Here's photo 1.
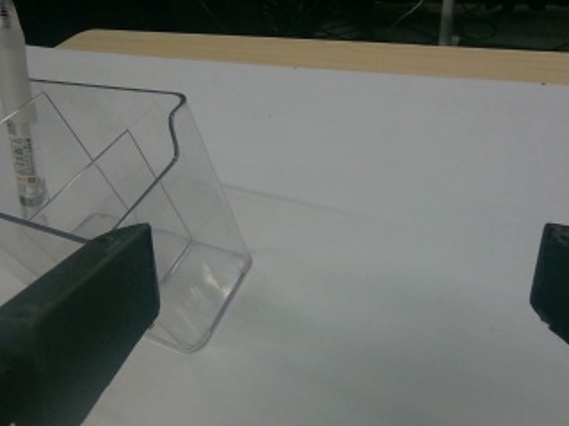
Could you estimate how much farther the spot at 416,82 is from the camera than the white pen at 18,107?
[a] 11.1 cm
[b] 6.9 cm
a

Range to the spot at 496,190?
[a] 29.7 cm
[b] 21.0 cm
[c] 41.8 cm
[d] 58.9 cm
b

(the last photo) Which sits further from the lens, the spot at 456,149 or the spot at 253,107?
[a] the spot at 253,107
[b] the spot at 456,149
a

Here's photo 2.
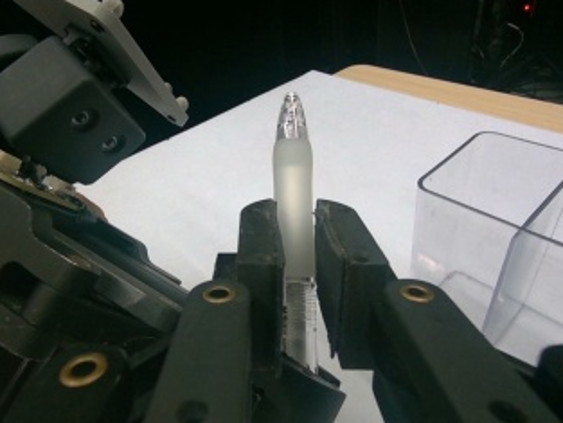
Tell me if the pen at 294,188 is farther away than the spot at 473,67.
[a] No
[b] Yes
a

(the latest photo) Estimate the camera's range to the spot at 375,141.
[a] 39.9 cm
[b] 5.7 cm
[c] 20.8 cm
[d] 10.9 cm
a

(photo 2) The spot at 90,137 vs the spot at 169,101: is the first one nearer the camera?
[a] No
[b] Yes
b

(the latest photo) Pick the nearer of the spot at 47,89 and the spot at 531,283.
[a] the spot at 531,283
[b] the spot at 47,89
b

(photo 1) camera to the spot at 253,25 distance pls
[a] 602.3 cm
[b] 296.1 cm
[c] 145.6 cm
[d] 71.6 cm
c

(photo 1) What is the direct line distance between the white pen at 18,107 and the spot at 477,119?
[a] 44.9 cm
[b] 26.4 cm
b

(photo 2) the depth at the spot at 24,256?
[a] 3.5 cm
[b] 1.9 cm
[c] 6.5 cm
c

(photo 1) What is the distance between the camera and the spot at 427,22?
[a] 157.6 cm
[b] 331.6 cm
a

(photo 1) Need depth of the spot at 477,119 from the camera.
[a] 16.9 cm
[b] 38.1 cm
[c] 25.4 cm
c

